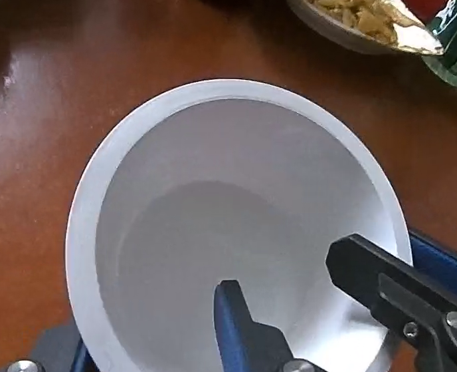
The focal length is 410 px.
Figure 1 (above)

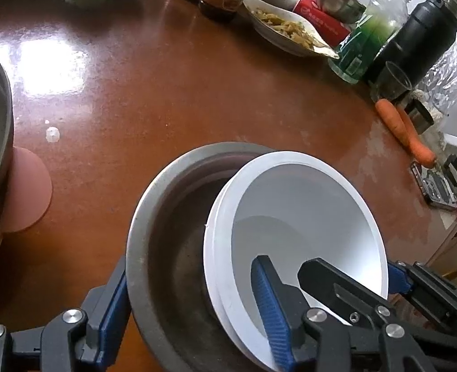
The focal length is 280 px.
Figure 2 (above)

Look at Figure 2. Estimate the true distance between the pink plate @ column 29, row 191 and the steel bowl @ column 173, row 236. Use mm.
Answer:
74 millimeters.
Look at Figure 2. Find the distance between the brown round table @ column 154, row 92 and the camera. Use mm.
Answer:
221 millimeters.
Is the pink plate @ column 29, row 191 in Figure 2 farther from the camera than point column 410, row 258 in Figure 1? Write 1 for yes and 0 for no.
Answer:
0
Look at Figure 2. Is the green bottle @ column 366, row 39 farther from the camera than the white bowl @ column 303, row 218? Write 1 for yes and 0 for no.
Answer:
1
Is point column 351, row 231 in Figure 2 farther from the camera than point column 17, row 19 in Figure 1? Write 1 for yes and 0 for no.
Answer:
0
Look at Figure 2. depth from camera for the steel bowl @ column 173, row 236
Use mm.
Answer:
123 millimeters.
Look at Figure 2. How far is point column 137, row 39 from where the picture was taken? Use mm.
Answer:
255 millimeters.
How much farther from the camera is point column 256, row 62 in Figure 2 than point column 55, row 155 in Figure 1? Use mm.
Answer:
151 millimeters.
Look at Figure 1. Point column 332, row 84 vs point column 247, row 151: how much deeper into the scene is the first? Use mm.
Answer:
134 millimeters.
